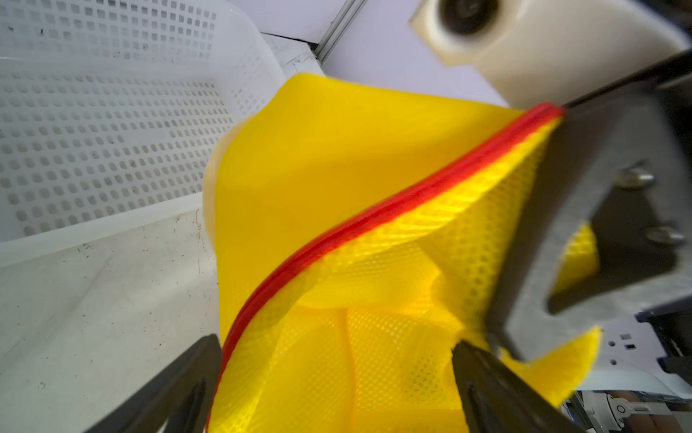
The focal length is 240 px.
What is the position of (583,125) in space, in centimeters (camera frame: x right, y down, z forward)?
(8.1, -2.8, 8.1)

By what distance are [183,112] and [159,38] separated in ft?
0.298

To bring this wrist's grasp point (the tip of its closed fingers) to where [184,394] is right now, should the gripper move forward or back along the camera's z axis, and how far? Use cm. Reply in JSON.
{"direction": "back", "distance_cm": 2.2}

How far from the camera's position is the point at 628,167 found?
3.03 inches

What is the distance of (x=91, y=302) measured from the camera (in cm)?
23.4

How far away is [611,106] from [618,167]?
0.77 inches

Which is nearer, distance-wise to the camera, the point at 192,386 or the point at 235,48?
the point at 192,386

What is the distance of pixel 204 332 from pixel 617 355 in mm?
462

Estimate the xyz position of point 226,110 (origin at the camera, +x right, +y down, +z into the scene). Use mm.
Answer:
(-192, -162, 411)

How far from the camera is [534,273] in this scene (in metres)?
0.072

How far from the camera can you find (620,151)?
0.073 m

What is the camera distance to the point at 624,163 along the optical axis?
0.073 meters

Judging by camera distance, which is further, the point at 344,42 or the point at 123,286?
the point at 344,42

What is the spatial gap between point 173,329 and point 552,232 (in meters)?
0.333

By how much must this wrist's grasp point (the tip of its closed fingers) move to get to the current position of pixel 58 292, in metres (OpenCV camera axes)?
(-0.259, 0.018, 0.128)

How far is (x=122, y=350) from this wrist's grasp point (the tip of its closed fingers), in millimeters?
265

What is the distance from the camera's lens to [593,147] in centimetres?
7.5

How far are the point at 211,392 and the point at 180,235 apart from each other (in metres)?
0.266

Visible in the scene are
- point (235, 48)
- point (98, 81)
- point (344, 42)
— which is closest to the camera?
point (98, 81)

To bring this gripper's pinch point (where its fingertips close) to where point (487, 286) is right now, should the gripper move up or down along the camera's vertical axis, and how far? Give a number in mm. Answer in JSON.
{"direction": "up", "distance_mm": 29}

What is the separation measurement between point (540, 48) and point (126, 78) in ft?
1.467

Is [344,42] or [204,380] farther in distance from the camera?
[344,42]

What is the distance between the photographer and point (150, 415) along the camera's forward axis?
0.060 metres

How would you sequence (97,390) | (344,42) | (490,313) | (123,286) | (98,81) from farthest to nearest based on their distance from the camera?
(344,42) > (98,81) > (123,286) > (97,390) > (490,313)

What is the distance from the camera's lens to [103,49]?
303 mm

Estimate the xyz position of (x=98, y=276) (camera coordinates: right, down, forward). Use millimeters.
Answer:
(-243, 60, 244)

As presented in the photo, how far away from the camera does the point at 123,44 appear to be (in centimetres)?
31.3
